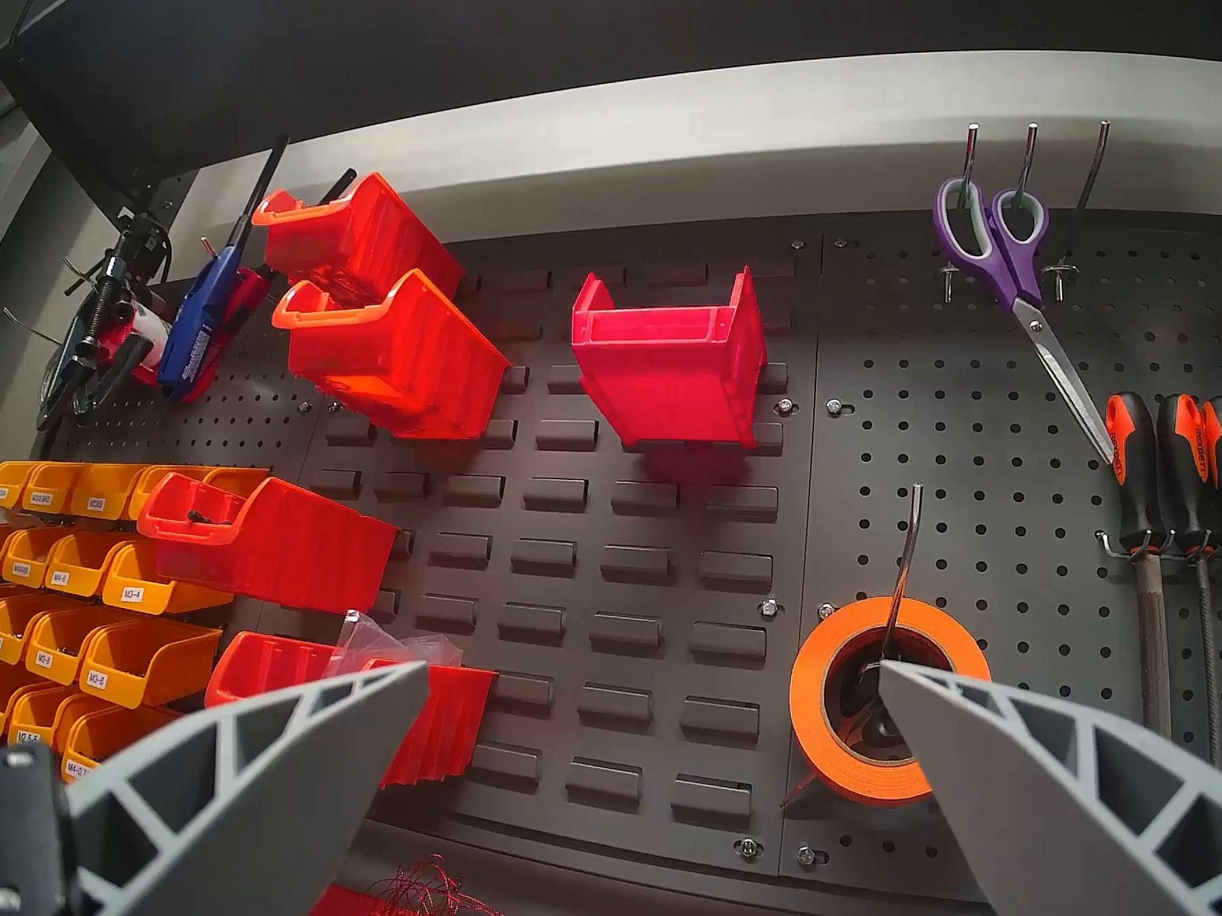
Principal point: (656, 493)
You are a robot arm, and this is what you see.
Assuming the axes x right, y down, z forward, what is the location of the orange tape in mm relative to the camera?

(119, 156, 346)

